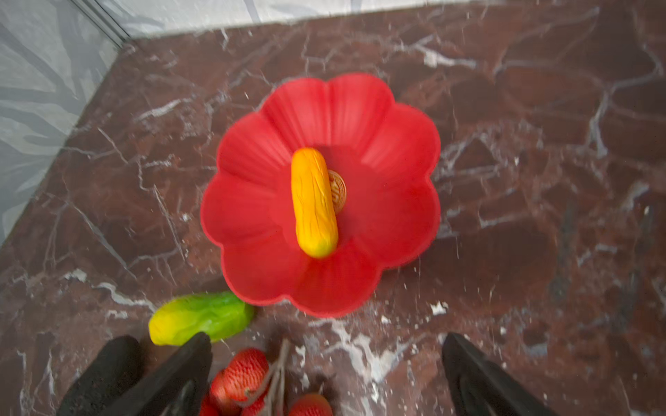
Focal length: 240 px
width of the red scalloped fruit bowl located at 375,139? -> Around 24.7 centimetres
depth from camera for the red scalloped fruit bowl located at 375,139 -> Around 27.5 centimetres
